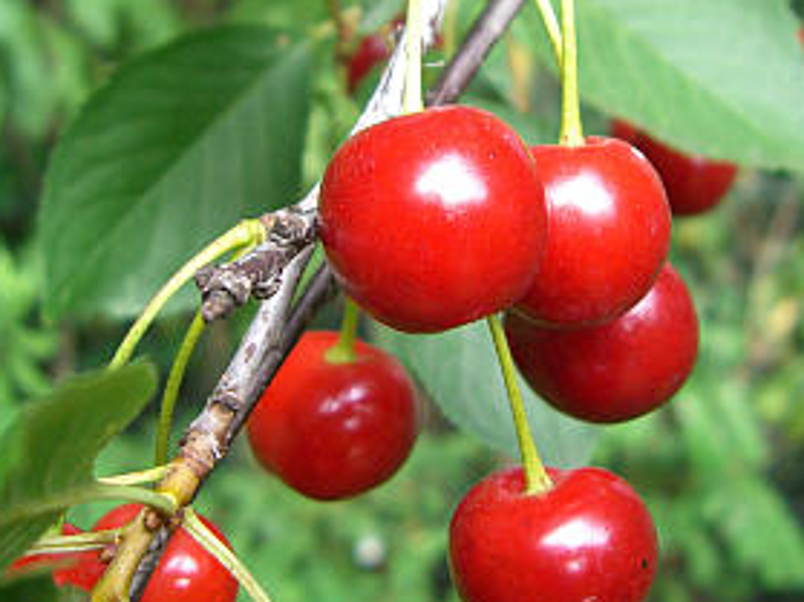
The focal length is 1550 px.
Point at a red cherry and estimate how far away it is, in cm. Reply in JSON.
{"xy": [433, 217], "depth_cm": 11.7}
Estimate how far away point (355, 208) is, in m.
0.119
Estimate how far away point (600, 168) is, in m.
0.131
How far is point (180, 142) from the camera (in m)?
0.195
